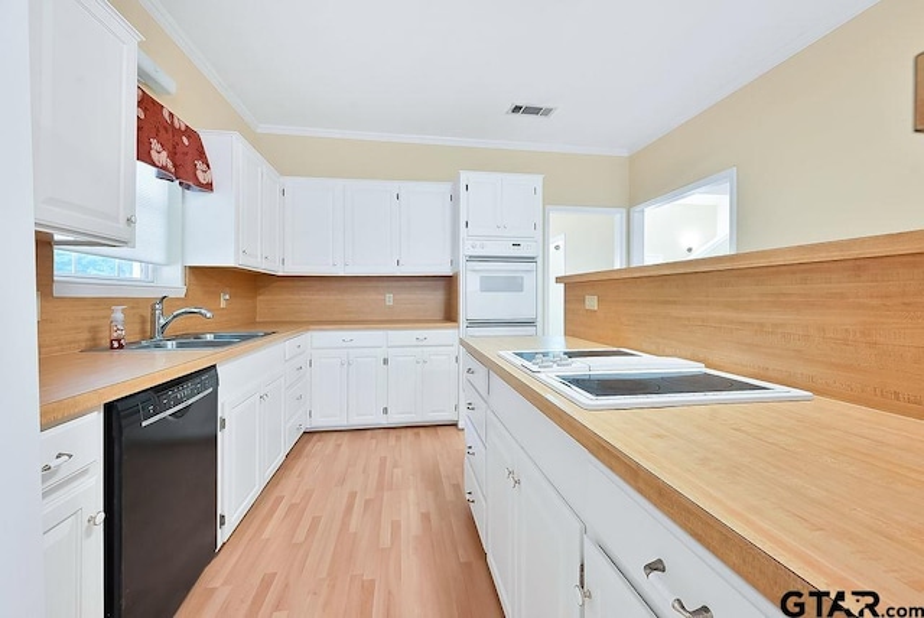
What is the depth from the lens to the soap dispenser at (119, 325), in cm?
184.7
